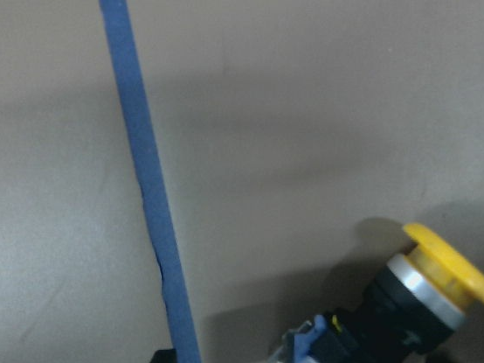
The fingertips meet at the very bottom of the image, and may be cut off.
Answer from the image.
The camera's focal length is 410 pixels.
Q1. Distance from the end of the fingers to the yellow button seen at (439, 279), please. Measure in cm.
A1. About 6.5 centimeters.

